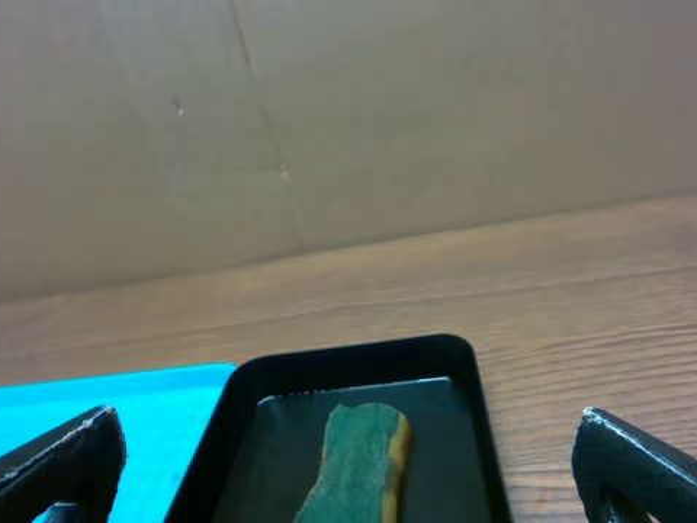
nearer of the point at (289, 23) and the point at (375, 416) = point at (375, 416)
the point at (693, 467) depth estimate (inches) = 3
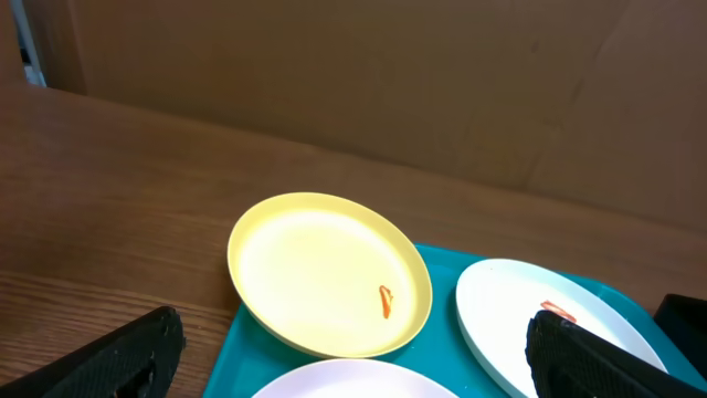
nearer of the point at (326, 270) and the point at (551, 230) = point at (326, 270)
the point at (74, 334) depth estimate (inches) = 10
